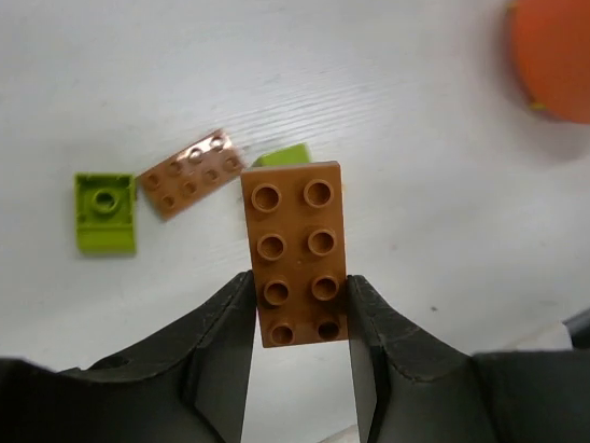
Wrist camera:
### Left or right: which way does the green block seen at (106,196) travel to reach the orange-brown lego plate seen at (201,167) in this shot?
Right.

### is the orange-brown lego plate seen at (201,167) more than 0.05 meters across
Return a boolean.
False

